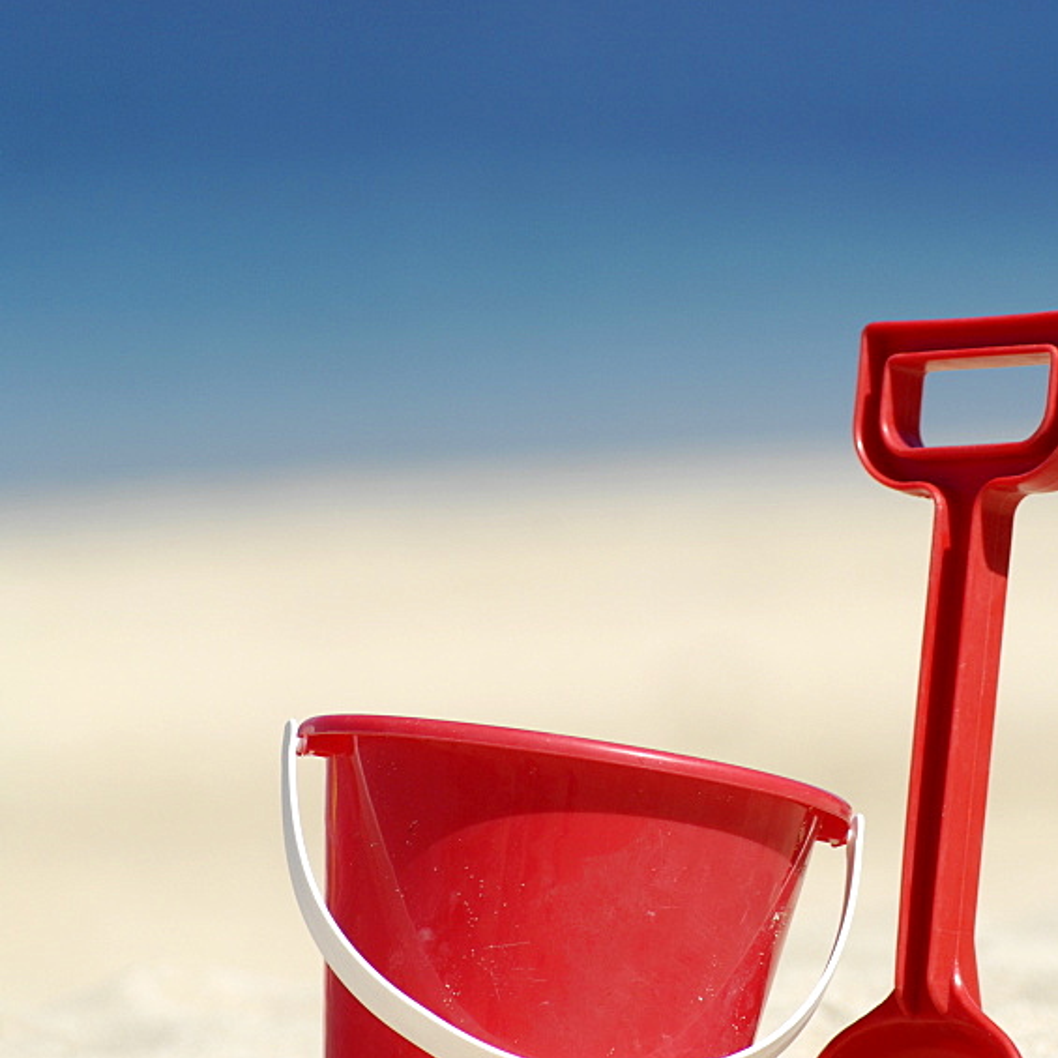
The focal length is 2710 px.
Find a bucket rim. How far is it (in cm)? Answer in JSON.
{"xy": [583, 749], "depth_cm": 79.5}
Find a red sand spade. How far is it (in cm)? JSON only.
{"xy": [933, 999], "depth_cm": 87.6}
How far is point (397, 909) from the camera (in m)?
0.814
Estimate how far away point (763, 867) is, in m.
0.829
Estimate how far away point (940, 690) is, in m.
0.880
